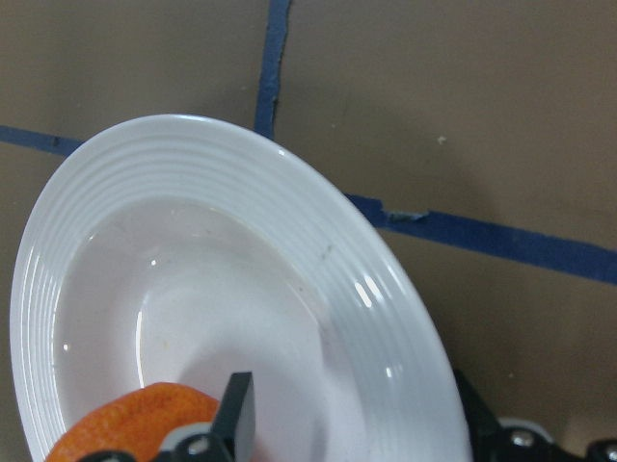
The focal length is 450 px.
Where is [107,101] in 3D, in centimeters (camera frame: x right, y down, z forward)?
(-10.1, -6.5, 22.4)

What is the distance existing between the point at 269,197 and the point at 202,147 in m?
0.031

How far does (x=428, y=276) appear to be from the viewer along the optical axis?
150 mm

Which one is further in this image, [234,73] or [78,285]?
[78,285]

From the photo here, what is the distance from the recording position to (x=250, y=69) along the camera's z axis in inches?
7.06

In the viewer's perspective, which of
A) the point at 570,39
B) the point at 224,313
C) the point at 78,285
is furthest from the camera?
the point at 78,285

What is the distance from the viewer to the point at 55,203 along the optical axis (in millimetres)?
193

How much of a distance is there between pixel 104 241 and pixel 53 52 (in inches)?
4.92

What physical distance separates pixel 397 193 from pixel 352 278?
0.040 meters

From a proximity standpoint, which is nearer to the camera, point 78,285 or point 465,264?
point 465,264

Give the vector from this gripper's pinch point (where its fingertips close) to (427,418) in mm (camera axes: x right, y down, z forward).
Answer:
(20, -7, -40)

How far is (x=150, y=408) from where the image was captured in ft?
0.536

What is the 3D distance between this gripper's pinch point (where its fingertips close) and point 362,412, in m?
0.027

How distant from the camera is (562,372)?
132mm

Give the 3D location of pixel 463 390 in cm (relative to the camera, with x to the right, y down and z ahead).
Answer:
(4.6, 4.8, 13.5)

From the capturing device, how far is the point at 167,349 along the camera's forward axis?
0.664 ft

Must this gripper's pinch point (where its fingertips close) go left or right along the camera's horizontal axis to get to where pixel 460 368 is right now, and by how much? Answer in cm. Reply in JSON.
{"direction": "right", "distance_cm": 3.7}

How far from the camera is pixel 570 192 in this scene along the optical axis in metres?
0.128

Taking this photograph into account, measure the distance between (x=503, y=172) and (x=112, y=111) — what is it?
0.605 feet

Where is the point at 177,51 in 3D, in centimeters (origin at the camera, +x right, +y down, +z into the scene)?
(-5.8, -7.9, 19.8)

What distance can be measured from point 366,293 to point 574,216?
6.3 centimetres

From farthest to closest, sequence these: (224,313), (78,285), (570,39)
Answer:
1. (78,285)
2. (224,313)
3. (570,39)

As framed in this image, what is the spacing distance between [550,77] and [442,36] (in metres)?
0.035

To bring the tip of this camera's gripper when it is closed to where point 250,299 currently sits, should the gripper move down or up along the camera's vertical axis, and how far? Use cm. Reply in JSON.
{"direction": "up", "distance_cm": 3.1}

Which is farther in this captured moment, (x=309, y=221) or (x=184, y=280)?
(x=184, y=280)

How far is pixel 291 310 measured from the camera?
0.164 m

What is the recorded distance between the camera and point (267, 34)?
174 mm
